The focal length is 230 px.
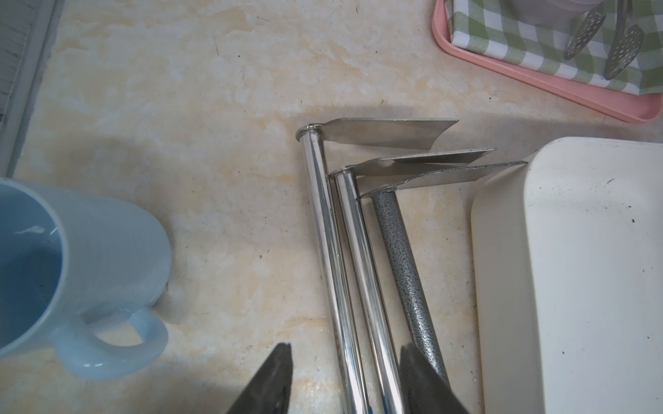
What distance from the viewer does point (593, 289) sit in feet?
0.805

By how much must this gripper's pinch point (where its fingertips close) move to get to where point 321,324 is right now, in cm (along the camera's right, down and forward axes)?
(-1.4, 4.5, 11.7)

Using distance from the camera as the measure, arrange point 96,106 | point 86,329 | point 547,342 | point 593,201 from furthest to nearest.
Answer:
point 593,201, point 547,342, point 96,106, point 86,329

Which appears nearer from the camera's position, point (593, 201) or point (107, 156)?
point (107, 156)

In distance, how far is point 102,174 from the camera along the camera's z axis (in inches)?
7.96

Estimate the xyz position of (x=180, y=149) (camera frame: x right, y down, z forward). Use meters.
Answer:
(-0.145, -0.056, 0.214)

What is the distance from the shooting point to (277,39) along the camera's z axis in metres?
0.240

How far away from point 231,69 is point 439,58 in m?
0.227

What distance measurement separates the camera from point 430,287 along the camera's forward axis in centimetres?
23.0

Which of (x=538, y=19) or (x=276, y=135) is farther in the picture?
(x=538, y=19)

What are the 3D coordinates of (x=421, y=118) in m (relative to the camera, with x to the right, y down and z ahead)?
(0.092, -0.098, 0.252)

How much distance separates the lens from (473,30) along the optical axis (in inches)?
10.06

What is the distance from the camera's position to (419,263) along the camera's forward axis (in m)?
0.232

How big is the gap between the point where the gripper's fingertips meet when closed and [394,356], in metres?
0.118

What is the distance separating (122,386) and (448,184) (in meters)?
0.337

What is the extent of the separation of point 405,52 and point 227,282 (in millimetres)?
291

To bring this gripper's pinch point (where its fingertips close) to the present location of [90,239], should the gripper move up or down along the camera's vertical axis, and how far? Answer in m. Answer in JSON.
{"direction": "up", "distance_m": 0.037}

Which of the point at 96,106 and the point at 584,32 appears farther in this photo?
the point at 584,32

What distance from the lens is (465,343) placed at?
0.745 feet

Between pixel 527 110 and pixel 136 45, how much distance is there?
0.418 m

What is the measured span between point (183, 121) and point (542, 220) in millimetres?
378

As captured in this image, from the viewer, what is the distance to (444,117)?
25.6 centimetres

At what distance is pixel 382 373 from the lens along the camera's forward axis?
18.4 centimetres

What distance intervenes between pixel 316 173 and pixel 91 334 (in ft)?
0.563

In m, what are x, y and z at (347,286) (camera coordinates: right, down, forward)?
(0.010, 0.058, 0.201)

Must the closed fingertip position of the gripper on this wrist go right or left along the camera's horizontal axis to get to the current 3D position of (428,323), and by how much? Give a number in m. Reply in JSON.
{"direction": "right", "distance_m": 0.072}

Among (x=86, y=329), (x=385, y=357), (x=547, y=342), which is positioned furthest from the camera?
(x=547, y=342)
